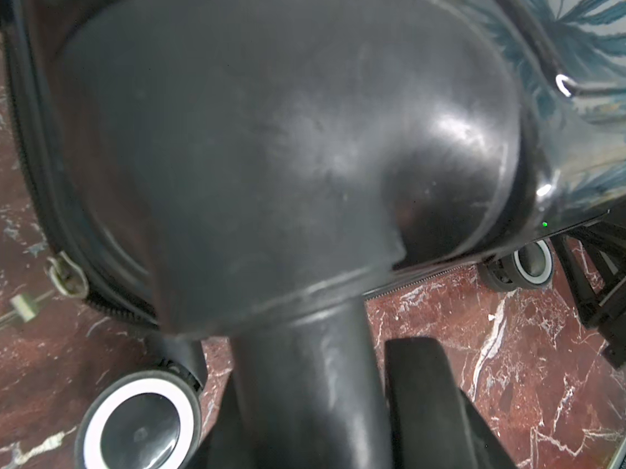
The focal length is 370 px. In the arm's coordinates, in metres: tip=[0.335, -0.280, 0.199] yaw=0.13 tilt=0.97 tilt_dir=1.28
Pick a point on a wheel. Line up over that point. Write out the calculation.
Wheel: at (120, 453)
Spot straight below the gripper: (204, 375)
Error right in the image ≈ -0.042 m
Error up in the image ≈ -0.030 m
Image right, in the arm's axes = (cos(yaw), sin(yaw)) = (cos(0.13), sin(0.13)) = (0.992, 0.130)
Image up, in the arm's axes = (-sin(yaw), cos(yaw)) = (-0.130, 0.992)
Move = error right × image right + error up × image up = -0.042 × (0.992, 0.130) + (-0.030) × (-0.130, 0.992) = (-0.038, -0.035) m
New position = tip + move = (0.335, -0.280) + (-0.038, -0.035) = (0.297, -0.315) m
Length of the move = √((-0.038)² + (-0.035)²) = 0.052 m
Lined up to begin with (within 0.02 m)? 0.052 ≥ 0.02, so no
